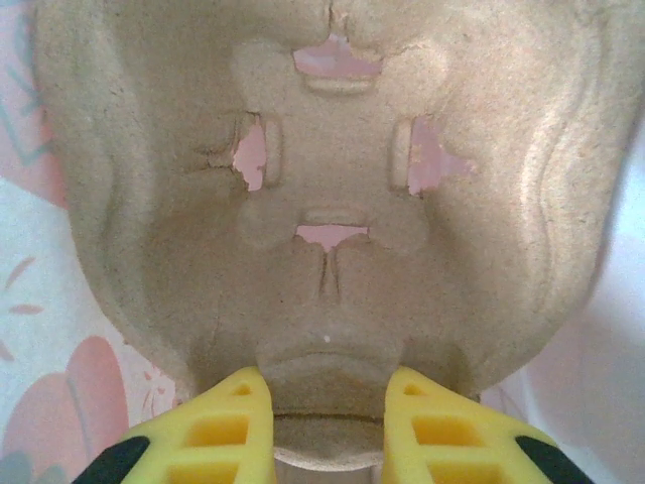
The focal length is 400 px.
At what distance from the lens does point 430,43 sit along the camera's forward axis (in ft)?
0.251

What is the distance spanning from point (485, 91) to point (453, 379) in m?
0.063

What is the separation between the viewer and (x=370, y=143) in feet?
0.302

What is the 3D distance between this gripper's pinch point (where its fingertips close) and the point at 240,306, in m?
0.029

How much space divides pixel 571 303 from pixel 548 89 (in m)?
0.042

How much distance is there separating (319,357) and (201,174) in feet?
0.157

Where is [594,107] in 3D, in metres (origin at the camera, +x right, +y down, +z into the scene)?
(0.047, -0.024, 0.068)

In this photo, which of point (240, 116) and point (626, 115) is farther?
point (240, 116)

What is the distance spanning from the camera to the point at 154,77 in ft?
0.236

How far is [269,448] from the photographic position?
6.0 centimetres

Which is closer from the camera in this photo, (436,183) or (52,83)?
(52,83)

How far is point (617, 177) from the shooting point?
71 mm

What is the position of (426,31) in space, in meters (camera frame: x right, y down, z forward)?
(0.020, -0.041, 0.075)

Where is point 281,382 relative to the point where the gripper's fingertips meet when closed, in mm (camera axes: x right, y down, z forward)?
(-10, -6, -9)

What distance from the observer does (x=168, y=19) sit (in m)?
0.069

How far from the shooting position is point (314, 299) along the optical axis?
92mm

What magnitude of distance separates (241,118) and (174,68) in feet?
0.059

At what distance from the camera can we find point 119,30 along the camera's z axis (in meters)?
0.066

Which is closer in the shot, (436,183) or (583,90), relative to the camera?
(583,90)

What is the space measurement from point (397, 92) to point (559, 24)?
0.102ft

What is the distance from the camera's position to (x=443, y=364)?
9.2 centimetres

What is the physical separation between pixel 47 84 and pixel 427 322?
0.288ft

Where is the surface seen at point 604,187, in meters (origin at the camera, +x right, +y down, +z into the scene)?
(0.052, -0.011, 0.072)

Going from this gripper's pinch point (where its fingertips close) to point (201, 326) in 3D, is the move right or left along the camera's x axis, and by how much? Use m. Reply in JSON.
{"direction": "left", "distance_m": 0.030}
